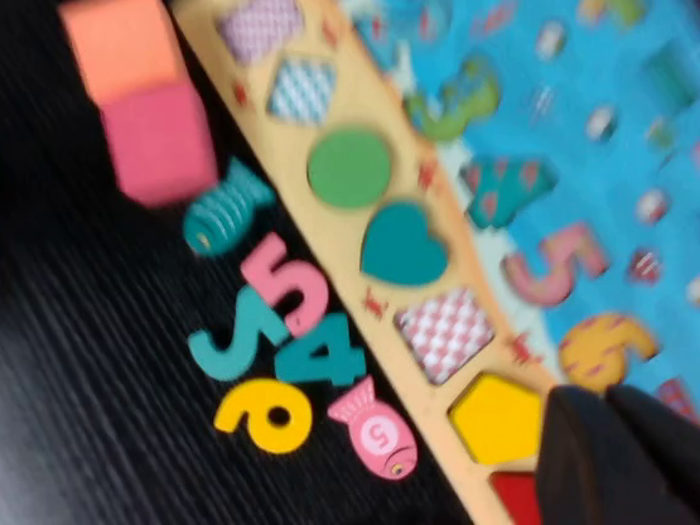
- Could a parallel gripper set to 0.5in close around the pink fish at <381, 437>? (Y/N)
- N
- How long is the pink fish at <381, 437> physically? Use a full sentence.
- Along its longest axis, the pink fish at <381, 437> measures 4.2cm.
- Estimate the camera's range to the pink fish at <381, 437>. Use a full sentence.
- From the viewpoint of this photo, the pink fish at <381, 437> is 32.3cm away.
